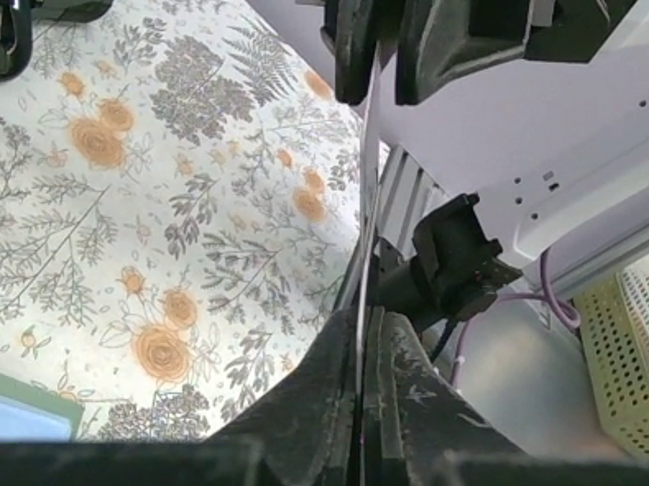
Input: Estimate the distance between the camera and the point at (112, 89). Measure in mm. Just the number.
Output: 586
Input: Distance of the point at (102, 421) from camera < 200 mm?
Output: no
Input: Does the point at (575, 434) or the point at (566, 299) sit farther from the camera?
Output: point at (566, 299)
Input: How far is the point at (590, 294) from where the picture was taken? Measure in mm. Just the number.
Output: 1032
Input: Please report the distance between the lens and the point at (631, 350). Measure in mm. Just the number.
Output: 904
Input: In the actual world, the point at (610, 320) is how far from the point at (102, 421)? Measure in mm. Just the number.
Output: 762
